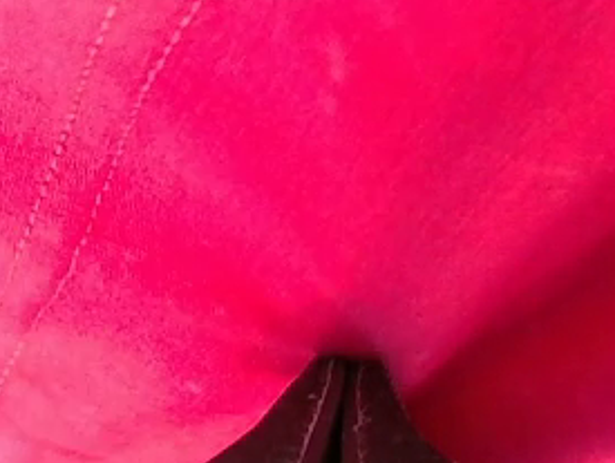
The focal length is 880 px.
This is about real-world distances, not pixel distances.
Straight-line distance, the point at (x=112, y=72) to the point at (x=341, y=303)? Round it.

2 inches.

Tell me by how much the point at (x=341, y=303) is farther from the camera than the crimson-magenta t-shirt at (x=457, y=61). Round it.

1 inch.

Please give distance of the crimson-magenta t-shirt at (x=457, y=61) from the point at (x=531, y=430). Round it.

2 inches.

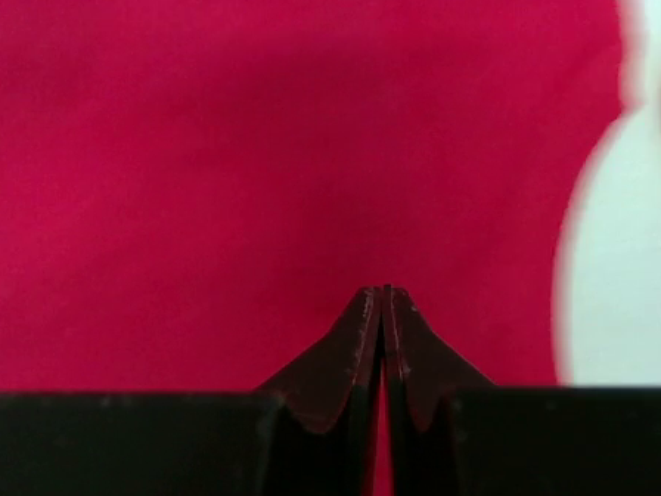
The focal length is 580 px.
Straight-line distance, the point at (x=402, y=397) to the point at (x=554, y=68)? Round it.

6 inches.

Tell me by how much the point at (x=455, y=108) is farther from the camera than the point at (x=402, y=397). Round it.

5 inches.

Please give distance of the point at (x=455, y=108) from the point at (x=402, y=256). Round it.

2 inches.

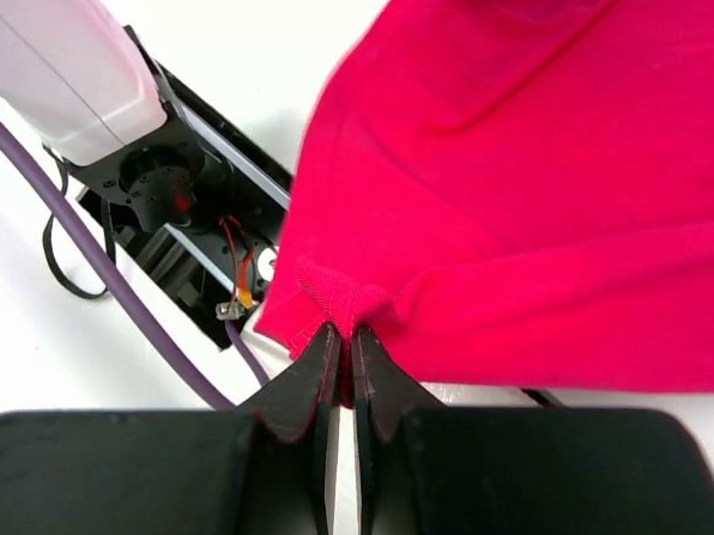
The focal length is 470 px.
Straight-line distance, the point at (x=497, y=249) to the point at (x=601, y=320)? Round it.

3 inches.

Tell me by how much the point at (x=691, y=11) is farther from the camera than the point at (x=277, y=464). Round it.

10 inches.

Please give distance of the point at (x=617, y=196) from the point at (x=691, y=11). Round it.

5 inches.

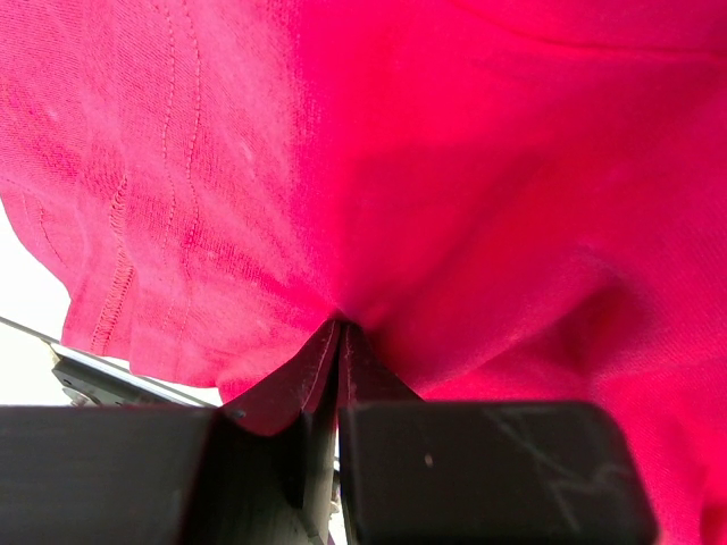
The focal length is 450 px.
Straight-line distance, the crimson-magenta t-shirt at (x=454, y=170) to the point at (x=391, y=237)? Round it.

1 inch.

Tell me by how much the point at (x=216, y=387) is farther from the camera than the crimson-magenta t-shirt at (x=454, y=170). Round it.

4 inches.

Please give distance of the point at (x=587, y=172) from the point at (x=684, y=245). Round it.

1 inch.

